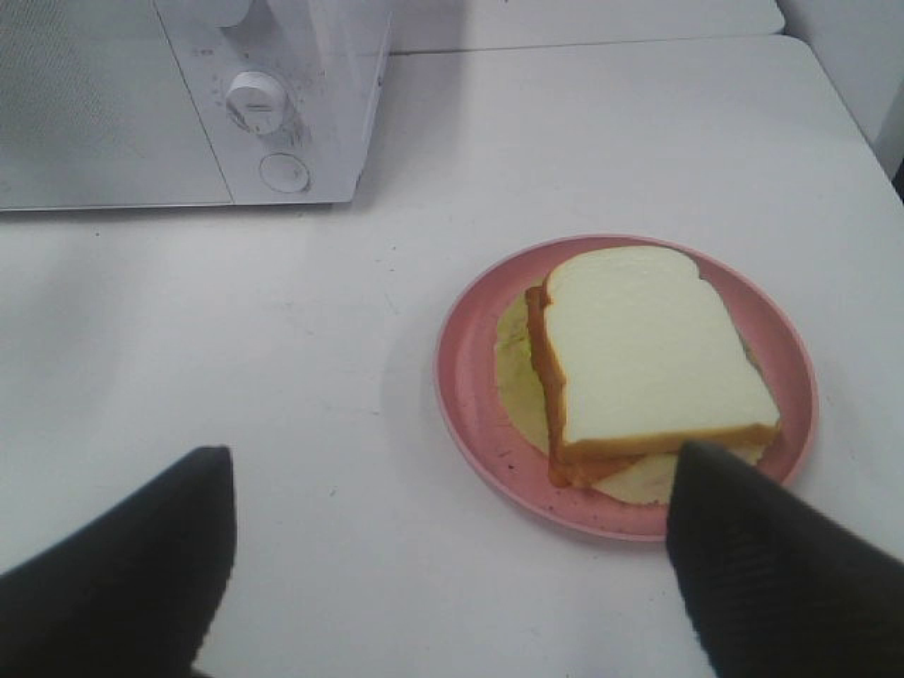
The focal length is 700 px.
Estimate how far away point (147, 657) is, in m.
0.088
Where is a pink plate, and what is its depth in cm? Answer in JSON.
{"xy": [500, 455], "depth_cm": 39.5}
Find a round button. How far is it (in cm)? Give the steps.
Location: (284, 173)
Edge pixels: (260, 173), (308, 173)
Size in the image = 308 − 260 = 48 px
Real size ≈ 3.5 cm
Depth = focal length × real size ÷ size in the image = 700 × 3.5 ÷ 48 = 51.0 cm
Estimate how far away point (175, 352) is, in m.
0.468
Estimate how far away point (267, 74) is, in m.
0.450
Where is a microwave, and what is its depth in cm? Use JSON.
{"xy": [139, 102], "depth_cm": 47.3}
